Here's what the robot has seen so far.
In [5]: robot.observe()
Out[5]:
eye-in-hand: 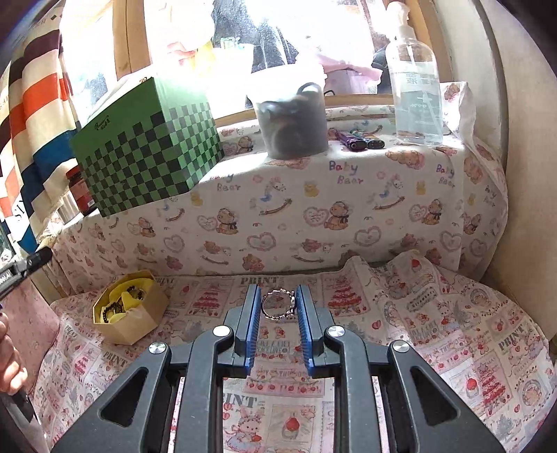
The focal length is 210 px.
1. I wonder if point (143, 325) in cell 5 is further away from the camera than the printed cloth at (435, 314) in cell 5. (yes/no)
Yes
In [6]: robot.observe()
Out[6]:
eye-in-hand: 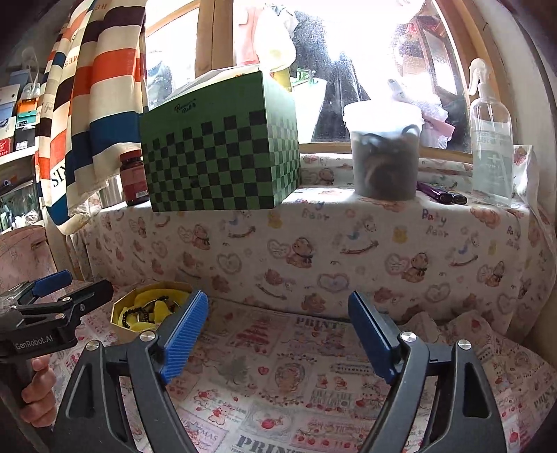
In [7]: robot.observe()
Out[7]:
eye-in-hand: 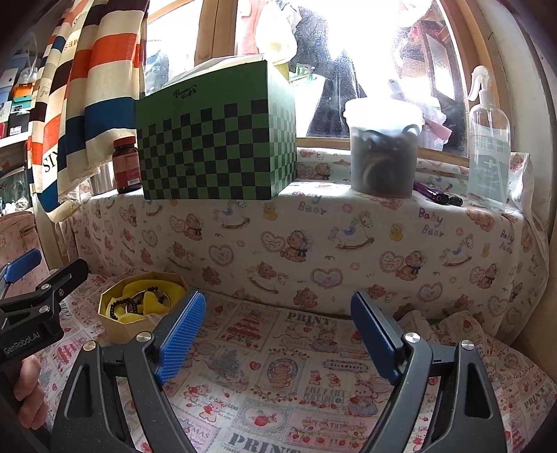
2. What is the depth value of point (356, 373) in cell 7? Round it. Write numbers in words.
Sixteen centimetres
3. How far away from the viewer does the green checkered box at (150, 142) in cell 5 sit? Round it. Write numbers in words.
Eighteen centimetres
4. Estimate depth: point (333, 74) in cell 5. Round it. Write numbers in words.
Thirty centimetres
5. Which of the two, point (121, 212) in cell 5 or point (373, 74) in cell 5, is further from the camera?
Point (373, 74) in cell 5
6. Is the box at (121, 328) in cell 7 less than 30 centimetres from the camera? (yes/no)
Yes
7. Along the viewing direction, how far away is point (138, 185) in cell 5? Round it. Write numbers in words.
Twenty-one centimetres
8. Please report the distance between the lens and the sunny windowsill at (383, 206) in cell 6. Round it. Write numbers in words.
Nineteen centimetres
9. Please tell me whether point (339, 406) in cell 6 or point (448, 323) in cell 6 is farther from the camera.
Point (448, 323) in cell 6
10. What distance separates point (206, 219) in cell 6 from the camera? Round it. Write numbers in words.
Twenty-five centimetres
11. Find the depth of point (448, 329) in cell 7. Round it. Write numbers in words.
Eighteen centimetres
